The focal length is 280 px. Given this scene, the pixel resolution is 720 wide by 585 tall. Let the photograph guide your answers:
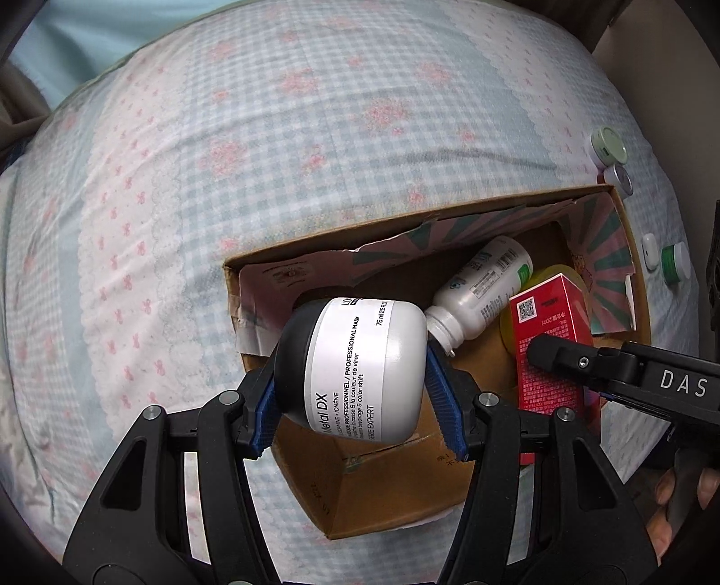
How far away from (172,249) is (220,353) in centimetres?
11.0

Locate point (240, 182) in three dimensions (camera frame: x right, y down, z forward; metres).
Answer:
(-0.114, -0.089, 0.235)

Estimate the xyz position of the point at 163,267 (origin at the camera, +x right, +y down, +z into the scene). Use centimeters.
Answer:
(-19.0, -0.8, 21.8)

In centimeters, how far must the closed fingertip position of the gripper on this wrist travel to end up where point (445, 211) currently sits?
8.3

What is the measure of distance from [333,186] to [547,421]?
23.2 centimetres

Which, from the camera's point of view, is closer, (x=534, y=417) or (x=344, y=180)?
(x=534, y=417)

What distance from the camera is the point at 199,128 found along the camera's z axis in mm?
241

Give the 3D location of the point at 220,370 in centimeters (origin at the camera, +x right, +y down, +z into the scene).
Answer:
(-12.3, 8.3, 21.0)

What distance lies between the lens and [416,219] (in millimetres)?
140

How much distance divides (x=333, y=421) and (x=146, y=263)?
25.4 cm

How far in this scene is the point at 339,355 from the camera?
0.257 ft

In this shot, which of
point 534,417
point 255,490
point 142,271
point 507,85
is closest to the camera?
point 534,417

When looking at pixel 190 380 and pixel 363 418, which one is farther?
pixel 190 380

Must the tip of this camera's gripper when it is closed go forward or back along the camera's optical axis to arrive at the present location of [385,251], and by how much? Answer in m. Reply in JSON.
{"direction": "forward", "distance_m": 0.037}

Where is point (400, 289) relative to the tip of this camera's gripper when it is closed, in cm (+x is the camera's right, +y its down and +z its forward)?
(3.3, -2.4, 9.6)

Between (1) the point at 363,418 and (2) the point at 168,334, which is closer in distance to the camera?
(1) the point at 363,418

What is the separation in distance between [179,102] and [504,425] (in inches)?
16.47

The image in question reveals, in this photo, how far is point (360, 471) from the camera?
6.96 inches

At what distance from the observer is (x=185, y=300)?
216 millimetres

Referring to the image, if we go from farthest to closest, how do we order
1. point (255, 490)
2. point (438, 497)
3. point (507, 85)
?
point (507, 85)
point (255, 490)
point (438, 497)

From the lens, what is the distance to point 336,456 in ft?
0.61

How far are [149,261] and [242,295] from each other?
0.578 ft

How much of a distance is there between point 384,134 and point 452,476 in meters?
0.30

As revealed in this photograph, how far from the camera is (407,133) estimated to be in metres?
0.25

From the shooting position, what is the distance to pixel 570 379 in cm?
9.9

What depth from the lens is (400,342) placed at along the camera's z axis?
3.16 inches

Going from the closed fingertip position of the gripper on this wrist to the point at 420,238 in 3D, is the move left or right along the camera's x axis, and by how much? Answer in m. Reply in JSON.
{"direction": "right", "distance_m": 0.037}
